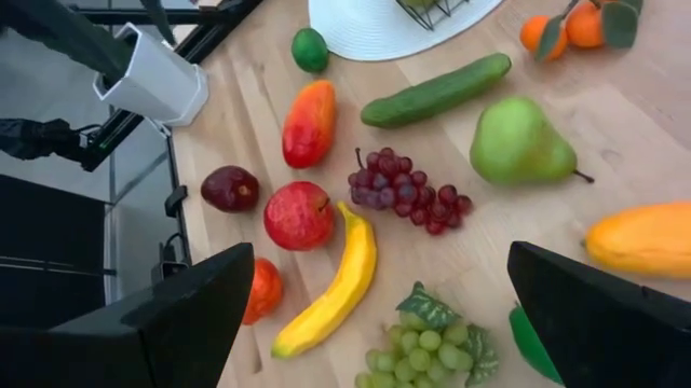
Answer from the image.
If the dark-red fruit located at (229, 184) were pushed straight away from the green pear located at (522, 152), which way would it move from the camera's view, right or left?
left
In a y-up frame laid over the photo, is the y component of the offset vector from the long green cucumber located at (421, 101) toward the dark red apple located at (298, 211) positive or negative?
negative
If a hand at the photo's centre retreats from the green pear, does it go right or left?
left
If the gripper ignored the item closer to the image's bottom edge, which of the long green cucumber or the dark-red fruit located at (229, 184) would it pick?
the long green cucumber
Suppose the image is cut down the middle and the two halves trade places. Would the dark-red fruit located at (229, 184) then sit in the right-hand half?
yes
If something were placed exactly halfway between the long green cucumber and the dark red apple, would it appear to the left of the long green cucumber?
yes
